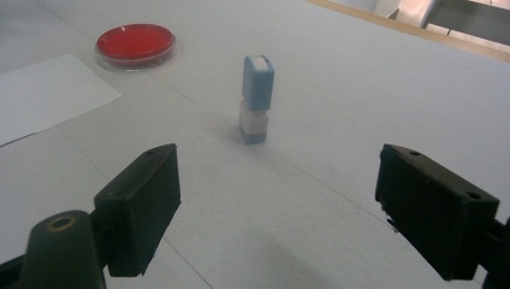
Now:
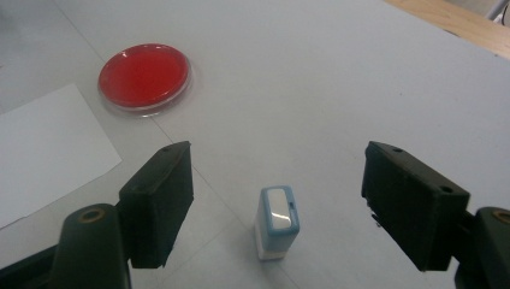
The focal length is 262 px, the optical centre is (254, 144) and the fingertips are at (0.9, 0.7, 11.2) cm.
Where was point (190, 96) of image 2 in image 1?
[175, 58]
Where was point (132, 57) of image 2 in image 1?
[126, 31]
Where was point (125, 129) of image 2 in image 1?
[122, 77]
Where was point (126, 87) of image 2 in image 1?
[122, 47]
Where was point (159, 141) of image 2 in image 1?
[153, 84]
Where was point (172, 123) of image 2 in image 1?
[162, 73]
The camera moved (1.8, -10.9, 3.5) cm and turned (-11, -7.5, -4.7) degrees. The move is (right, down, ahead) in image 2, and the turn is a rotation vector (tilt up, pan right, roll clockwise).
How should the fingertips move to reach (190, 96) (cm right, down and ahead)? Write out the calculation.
Match in image 1: (175, 58)
Lens distortion: small
Corrected for the turn = (175, 58) rotated by (11, 7.5, 4.7) degrees = (216, -4)
Disparity in y = -4 - 96 = -100 px
Pixels from centre = -4 - 144 = -148 px
Depth = (focal length * move down - pixels from centre * move ahead) / disparity = (262 * (-10.9) - (-148) * 3.5) / (-100) = (-2855.8 - (-518)) / (-100) = -2337.8 / (-100) = 23.4 cm
Right of the camera = (x - centre x) * depth / focal length = (190 - 254) * 23.4 / 262 = -5.7 cm
Down from the camera = (y - centre y) * depth / focal length = (96 - 144) * 23.4 / 262 = -4.3 cm
Offset = (right, down, depth) - fingertips = (-5.7, -4.3, 23.4) - (0.9, 0.7, 11.2) = (-6.6, -5.0, 12.2) cm
Between the fingers? no
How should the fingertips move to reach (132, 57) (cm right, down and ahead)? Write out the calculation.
Match in image 1: (126, 31)
Lens distortion: small
Corrected for the turn = (126, 31) rotated by (11, 7.5, 4.7) degrees = (167, -36)
Disparity in y = -36 - 57 = -93 px
Pixels from centre = -36 - 144 = -180 px
Depth = (focal length * move down - pixels from centre * move ahead) / disparity = (262 * (-10.9) - (-180) * 3.5) / (-93) = (-2855.8 - (-630)) / (-93) = -2225.8 / (-93) = 23.9 cm
Right of the camera = (x - centre x) * depth / focal length = (132 - 254) * 23.9 / 262 = -11.1 cm
Down from the camera = (y - centre y) * depth / focal length = (57 - 144) * 23.9 / 262 = -7.9 cm
Offset = (right, down, depth) - fingertips = (-11.1, -7.9, 23.9) - (0.9, 0.7, 11.2) = (-12.0, -8.6, 12.7) cm
Between the fingers? no
